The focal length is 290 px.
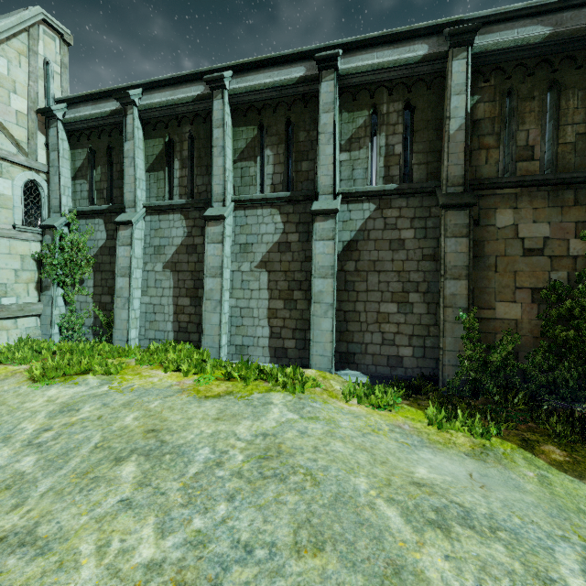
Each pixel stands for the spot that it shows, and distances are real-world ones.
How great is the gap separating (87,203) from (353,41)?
1149 centimetres

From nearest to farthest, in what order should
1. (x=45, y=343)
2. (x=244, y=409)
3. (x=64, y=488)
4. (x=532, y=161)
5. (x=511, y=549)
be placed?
(x=511, y=549) → (x=64, y=488) → (x=244, y=409) → (x=532, y=161) → (x=45, y=343)

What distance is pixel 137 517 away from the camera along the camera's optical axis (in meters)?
3.15

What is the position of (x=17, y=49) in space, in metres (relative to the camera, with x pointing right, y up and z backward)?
(-10.37, 9.16, -11.04)

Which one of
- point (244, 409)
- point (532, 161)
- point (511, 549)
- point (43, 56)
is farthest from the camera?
point (43, 56)

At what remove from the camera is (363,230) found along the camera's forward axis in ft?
29.9

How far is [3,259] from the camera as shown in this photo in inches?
422

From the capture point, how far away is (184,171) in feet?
35.6

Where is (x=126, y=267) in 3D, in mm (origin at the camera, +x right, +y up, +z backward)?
(-6084, 922, -10727)

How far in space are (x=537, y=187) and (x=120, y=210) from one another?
13.9 m

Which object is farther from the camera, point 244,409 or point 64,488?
point 244,409

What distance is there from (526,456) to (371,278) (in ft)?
17.6

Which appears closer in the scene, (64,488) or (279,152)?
(64,488)

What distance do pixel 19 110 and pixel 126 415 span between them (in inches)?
511

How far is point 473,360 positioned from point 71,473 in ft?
27.9

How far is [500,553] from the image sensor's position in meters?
2.84

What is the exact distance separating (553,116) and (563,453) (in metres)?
8.36

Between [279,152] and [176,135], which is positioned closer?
[279,152]

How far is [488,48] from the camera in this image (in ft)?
26.0

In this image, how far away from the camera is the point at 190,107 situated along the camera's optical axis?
413 inches

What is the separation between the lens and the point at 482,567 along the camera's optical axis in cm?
266

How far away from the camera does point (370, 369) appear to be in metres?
8.84

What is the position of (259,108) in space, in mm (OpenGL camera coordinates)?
(-1130, 6238, -9906)
